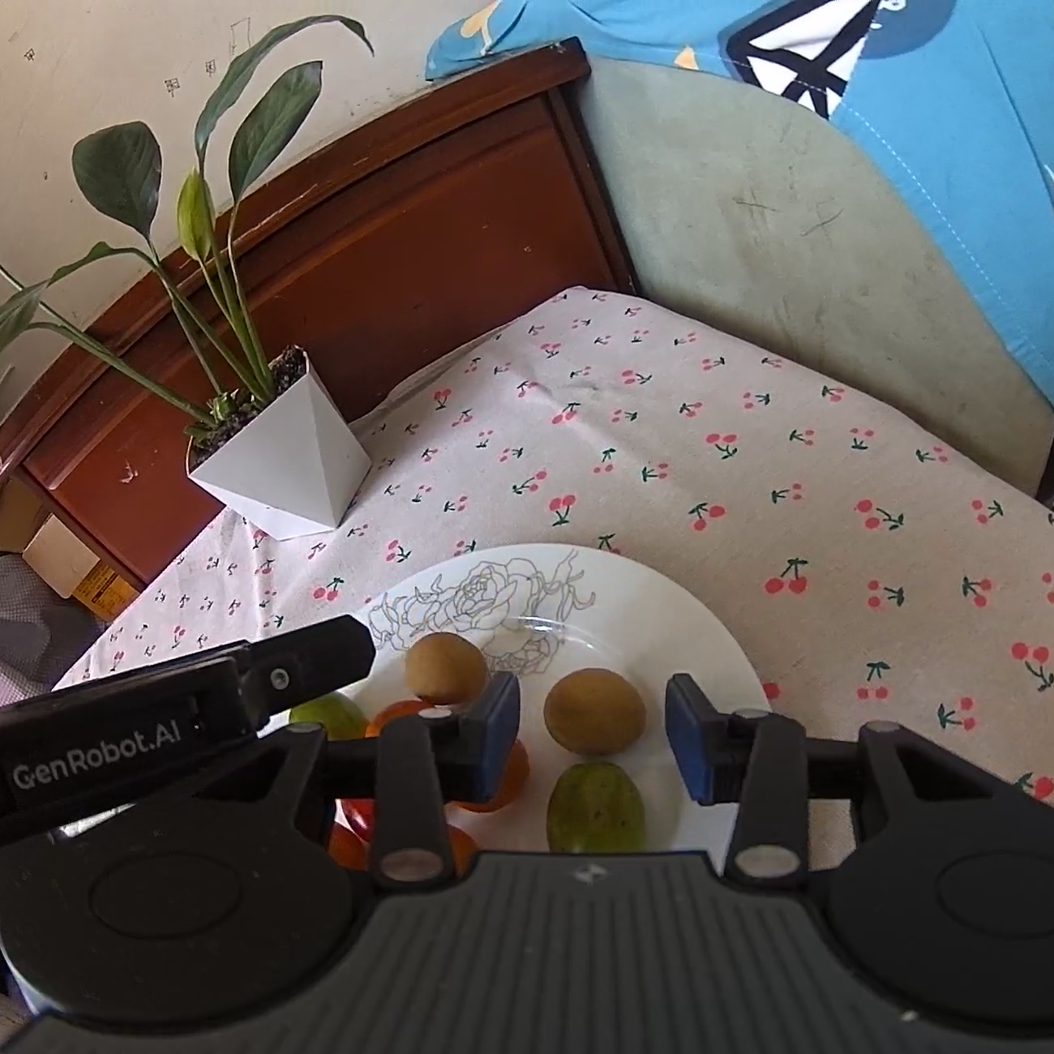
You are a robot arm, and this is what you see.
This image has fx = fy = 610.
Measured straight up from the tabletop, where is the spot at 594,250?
approximately 1.5 cm
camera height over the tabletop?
approximately 17.5 cm
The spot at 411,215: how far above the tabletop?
approximately 10.5 cm
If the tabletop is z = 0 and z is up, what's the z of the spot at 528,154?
approximately 10.3 cm
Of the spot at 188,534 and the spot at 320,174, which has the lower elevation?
the spot at 188,534
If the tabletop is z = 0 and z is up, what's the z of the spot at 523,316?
approximately 0.0 cm
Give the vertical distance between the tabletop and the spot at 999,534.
approximately 0.0 cm
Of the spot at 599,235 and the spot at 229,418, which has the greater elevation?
the spot at 229,418
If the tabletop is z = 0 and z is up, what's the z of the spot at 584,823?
approximately 2.7 cm
